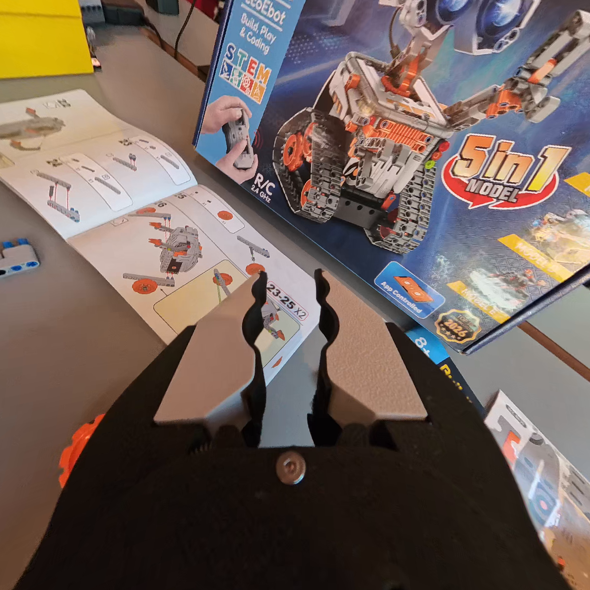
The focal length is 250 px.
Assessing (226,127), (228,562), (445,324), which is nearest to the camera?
(228,562)

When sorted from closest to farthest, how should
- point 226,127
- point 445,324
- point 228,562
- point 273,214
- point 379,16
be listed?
point 228,562, point 379,16, point 445,324, point 226,127, point 273,214

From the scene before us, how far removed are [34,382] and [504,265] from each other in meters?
0.306

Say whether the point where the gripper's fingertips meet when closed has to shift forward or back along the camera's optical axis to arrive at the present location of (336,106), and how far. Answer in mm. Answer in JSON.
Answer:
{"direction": "forward", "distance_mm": 28}

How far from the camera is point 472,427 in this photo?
61mm

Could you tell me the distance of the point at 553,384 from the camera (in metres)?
0.249

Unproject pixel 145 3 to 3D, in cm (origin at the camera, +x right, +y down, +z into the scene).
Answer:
(-26.8, -52.1, 44.3)

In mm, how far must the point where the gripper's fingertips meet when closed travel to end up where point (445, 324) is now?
140

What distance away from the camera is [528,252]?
16.3cm

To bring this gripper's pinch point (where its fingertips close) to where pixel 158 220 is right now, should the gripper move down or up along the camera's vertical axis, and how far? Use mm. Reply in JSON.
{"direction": "up", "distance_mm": 51}

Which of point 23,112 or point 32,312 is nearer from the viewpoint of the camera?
point 32,312

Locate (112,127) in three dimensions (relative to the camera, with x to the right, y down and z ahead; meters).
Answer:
(-0.189, -0.174, 0.256)

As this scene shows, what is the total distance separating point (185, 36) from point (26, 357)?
0.546 metres

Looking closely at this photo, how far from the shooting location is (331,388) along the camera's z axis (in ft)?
0.232

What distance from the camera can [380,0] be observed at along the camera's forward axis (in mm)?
152

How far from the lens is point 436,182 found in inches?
6.72

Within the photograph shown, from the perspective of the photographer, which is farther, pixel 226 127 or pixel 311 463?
pixel 226 127

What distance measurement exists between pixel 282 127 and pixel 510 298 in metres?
0.218

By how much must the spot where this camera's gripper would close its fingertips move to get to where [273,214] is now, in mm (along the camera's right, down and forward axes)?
(-22, -72, 111)

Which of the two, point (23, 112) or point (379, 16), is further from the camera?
point (23, 112)

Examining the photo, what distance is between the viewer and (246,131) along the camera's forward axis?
218 millimetres

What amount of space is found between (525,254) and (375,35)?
0.566 feet

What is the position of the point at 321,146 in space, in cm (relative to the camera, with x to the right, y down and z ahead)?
(2.1, -11.7, 19.5)

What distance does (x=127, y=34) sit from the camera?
0.371m

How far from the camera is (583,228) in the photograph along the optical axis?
148mm

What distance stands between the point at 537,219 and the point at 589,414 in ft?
0.752
